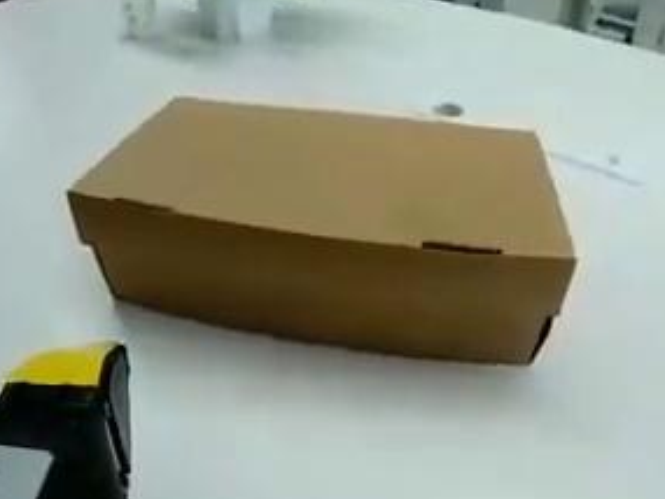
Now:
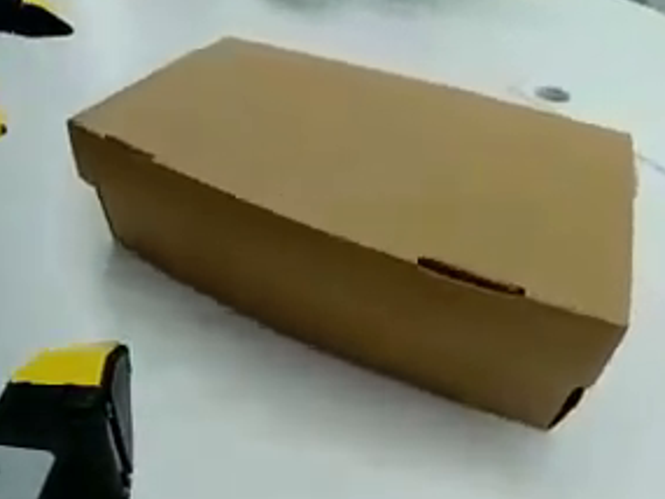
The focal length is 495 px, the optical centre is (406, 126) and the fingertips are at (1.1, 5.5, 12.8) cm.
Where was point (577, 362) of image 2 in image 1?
[541, 297]
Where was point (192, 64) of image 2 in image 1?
[155, 126]
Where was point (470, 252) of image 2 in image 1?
[448, 232]
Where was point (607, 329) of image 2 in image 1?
[562, 265]
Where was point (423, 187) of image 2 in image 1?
[393, 194]
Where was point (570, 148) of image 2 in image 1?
[486, 147]
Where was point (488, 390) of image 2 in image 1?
[472, 342]
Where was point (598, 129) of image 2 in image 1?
[506, 131]
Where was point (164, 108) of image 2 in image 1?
[146, 168]
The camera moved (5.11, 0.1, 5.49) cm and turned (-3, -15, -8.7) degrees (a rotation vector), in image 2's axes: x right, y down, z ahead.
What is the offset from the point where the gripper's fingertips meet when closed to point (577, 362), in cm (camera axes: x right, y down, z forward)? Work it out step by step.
Same point in image 1: (541, 297)
Lens distortion: too large to triangulate
Estimated depth ≈ 16.9 cm
Right of the camera ≈ 6.6 cm
Down from the camera ≈ 9.2 cm
From the fingertips = (right, down, depth) - fingertips = (6.6, 9.2, 16.9) - (1.1, 5.5, 12.8) = (5.5, 3.7, 4.1) cm
Would closing now pinch that exact spot? no
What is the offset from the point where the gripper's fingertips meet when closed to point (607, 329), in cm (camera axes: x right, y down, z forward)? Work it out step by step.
Same point in image 1: (562, 265)
Lens distortion: too large to triangulate
Estimated depth ≈ 15.5 cm
Right of the camera ≈ 7.1 cm
Down from the camera ≈ 7.3 cm
From the fingertips = (right, down, depth) - fingertips = (7.1, 7.3, 15.5) - (1.1, 5.5, 12.8) = (6.0, 1.8, 2.7) cm
Would closing now pinch that exact spot? no
